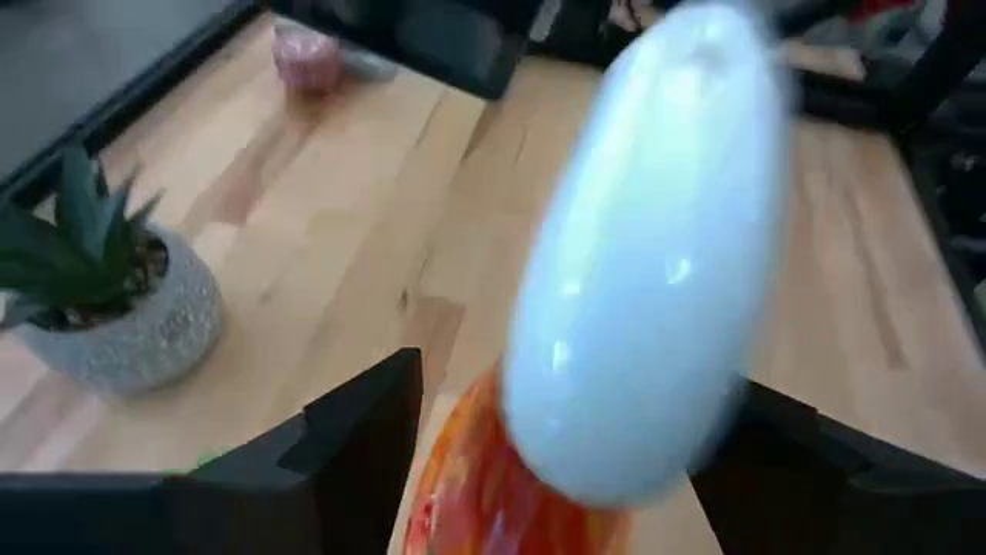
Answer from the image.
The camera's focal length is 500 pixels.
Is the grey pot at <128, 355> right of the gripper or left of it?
left
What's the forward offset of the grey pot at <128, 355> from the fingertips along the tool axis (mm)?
about 140 mm
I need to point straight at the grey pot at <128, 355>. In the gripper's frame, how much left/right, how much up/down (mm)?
left: 210 mm, down: 73 mm
